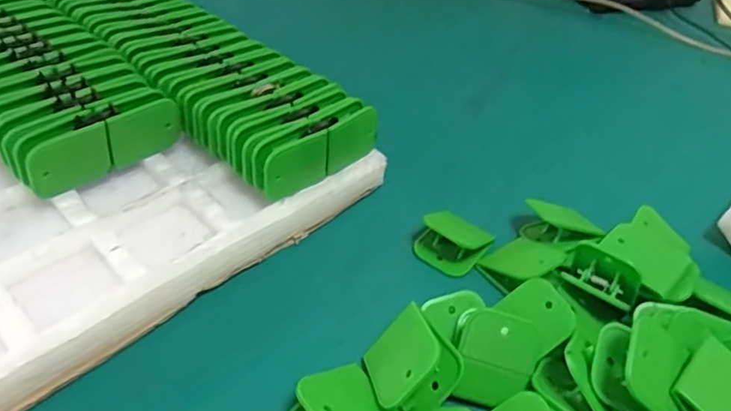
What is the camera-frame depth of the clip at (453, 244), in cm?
45.3
